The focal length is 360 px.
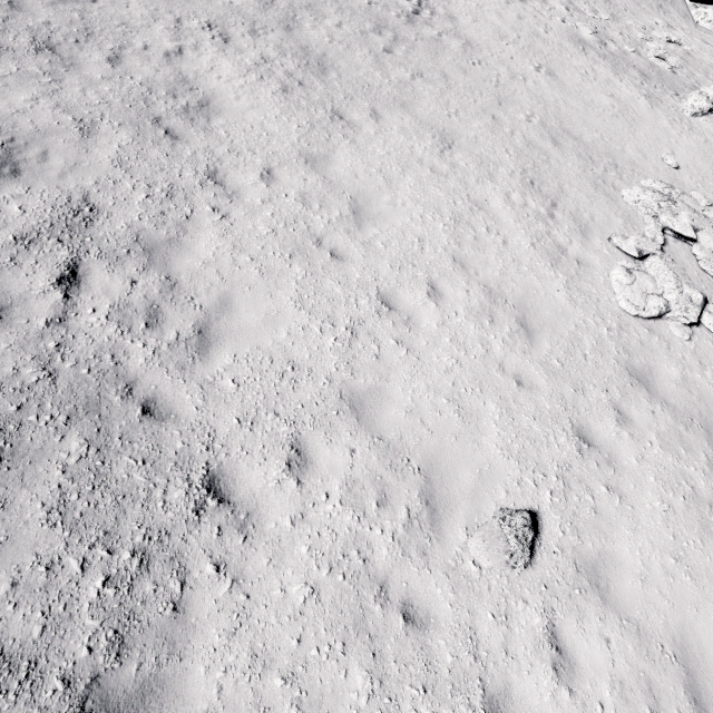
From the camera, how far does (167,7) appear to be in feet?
29.9

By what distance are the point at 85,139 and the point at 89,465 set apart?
5833mm

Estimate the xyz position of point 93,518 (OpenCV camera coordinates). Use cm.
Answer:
(-288, 177, 390)

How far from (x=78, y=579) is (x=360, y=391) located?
3.91 metres

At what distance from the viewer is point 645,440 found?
651 cm

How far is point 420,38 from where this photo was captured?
1257 centimetres

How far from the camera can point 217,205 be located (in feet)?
21.9

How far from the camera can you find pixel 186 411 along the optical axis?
4.85 m

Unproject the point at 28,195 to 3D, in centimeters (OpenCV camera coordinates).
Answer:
(-504, -247, 548)

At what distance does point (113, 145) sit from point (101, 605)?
7.24 metres

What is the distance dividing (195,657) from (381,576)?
216 cm

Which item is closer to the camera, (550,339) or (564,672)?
(564,672)

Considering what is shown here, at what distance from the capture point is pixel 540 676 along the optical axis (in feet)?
14.4

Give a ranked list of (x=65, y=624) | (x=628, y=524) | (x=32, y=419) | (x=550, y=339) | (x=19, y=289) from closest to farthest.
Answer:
(x=65, y=624) → (x=32, y=419) → (x=19, y=289) → (x=628, y=524) → (x=550, y=339)

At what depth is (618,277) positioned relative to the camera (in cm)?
821

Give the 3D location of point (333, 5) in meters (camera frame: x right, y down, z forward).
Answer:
(-0.77, -11.92, 12.09)

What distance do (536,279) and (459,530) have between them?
18.8 ft

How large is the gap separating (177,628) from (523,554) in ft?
14.3

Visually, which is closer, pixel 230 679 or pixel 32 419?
pixel 230 679

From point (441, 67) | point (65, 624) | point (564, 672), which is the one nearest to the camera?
point (65, 624)

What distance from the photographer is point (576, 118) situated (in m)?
12.5

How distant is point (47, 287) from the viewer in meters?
4.95
